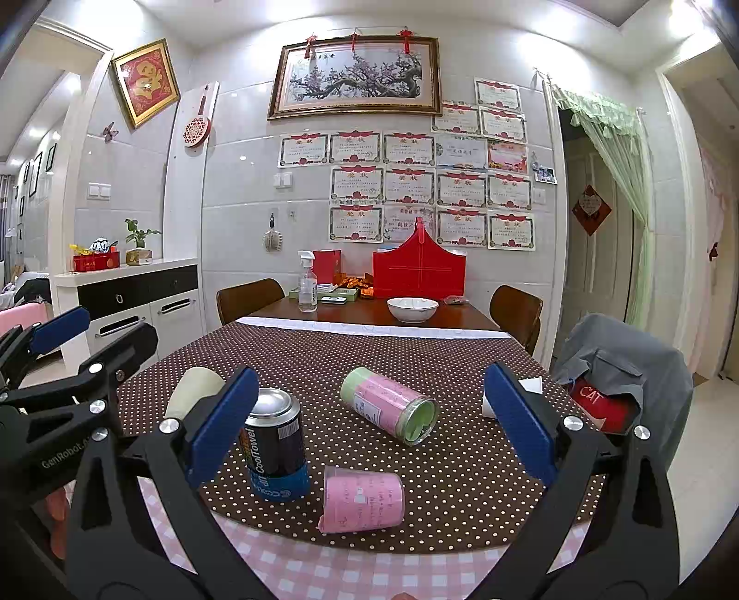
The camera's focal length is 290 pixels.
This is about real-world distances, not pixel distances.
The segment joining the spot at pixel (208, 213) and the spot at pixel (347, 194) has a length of 2.9 feet.
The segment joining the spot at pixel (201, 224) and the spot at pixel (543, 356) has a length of 7.4 feet.
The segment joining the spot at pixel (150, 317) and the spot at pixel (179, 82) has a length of 5.4 feet.
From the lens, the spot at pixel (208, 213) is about 5.0 feet away.
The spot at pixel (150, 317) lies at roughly 3.7 feet from the camera.
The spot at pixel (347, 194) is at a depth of 4.7 feet.
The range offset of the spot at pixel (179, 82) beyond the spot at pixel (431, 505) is 3.5 feet.
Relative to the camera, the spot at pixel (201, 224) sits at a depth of 5.0 feet.
